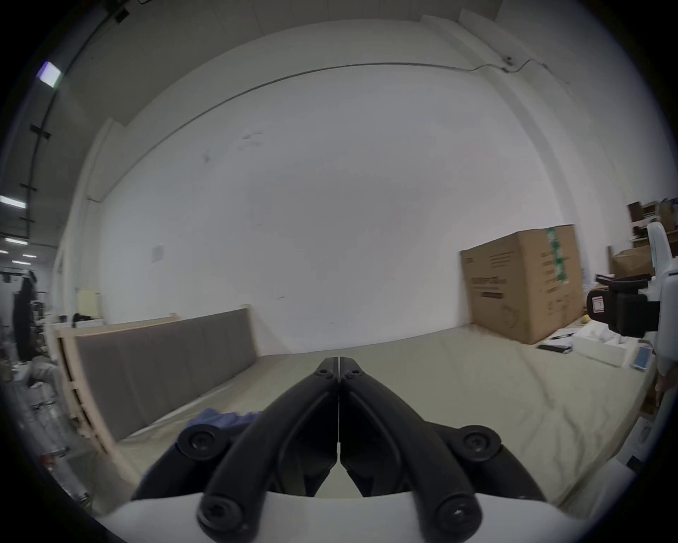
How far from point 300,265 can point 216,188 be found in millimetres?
1053

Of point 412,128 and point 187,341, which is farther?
point 412,128

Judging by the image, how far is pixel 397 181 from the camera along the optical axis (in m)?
1.290

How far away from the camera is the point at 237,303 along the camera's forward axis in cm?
135.9

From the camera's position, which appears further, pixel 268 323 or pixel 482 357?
pixel 268 323

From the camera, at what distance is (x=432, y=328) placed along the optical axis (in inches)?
47.62

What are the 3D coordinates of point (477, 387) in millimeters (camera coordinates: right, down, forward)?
(436, 364, 464)

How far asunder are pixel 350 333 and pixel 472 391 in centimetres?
87.8

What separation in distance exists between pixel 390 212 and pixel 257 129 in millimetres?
1417

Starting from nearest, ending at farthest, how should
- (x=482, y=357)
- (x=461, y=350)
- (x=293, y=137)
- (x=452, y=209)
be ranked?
1. (x=482, y=357)
2. (x=461, y=350)
3. (x=452, y=209)
4. (x=293, y=137)

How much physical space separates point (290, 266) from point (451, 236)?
3.717 ft

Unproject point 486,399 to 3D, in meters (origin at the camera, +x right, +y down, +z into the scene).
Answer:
(0.420, 0.362, 0.393)

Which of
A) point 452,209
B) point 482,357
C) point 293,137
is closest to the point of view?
point 482,357

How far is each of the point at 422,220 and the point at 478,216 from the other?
1.528 ft

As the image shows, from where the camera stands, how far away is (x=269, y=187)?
4.532ft

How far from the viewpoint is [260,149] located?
4.634 feet

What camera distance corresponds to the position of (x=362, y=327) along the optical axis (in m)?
1.261

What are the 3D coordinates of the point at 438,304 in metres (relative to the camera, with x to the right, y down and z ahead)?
(0.657, 0.216, 1.216)

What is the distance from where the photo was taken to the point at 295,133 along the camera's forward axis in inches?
54.82

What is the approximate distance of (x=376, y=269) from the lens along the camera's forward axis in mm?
1275

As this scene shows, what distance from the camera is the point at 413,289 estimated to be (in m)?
1.242

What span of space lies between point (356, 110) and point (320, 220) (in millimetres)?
1078

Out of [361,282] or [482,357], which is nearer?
[482,357]
